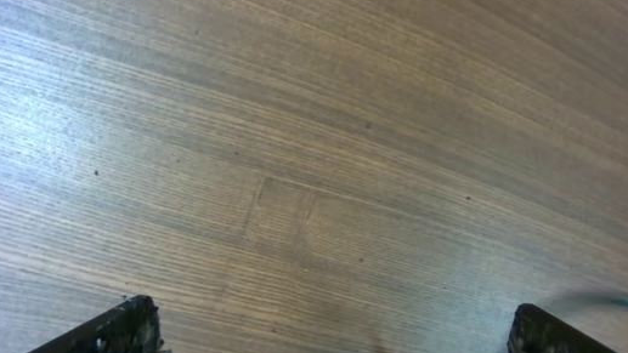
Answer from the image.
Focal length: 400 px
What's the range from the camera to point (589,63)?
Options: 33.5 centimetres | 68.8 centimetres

33.5 centimetres

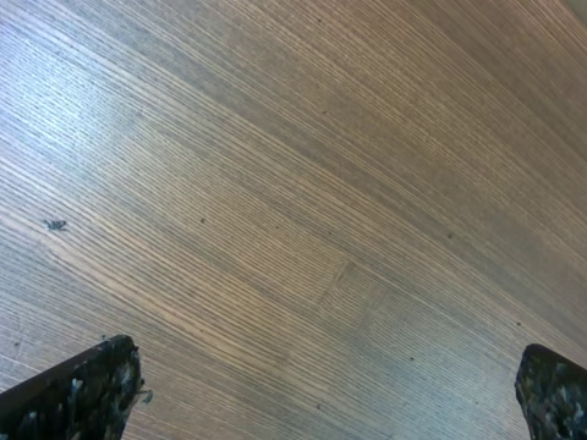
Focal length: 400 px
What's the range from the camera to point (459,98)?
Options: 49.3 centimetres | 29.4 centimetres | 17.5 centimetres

29.4 centimetres

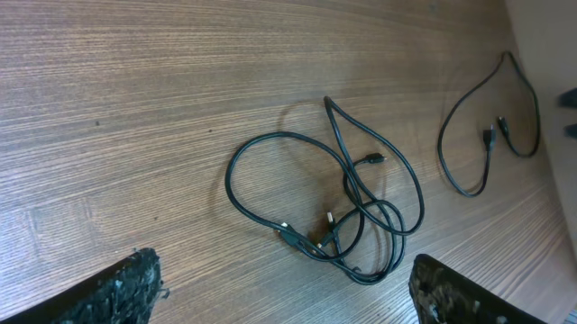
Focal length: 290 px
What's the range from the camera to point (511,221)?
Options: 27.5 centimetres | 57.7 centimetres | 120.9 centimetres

57.7 centimetres

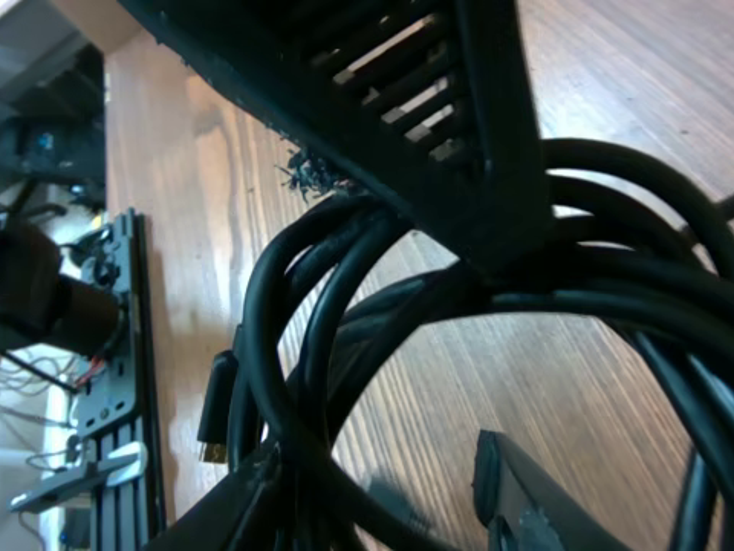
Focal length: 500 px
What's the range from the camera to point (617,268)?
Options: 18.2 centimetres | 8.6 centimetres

8.6 centimetres

